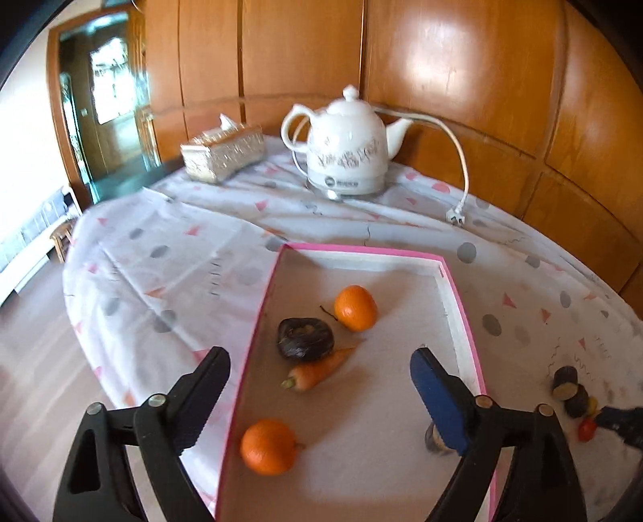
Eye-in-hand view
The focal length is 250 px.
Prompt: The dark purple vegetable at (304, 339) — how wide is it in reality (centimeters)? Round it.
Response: 4 centimeters

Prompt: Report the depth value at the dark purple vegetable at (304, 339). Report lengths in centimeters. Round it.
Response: 19 centimeters

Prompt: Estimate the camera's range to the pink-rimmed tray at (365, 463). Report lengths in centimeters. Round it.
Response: 14 centimeters

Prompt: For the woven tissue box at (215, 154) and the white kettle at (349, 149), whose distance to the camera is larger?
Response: the woven tissue box

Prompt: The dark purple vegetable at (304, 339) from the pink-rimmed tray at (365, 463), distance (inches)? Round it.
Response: 4 inches

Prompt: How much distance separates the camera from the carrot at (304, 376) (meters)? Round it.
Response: 0.17 meters

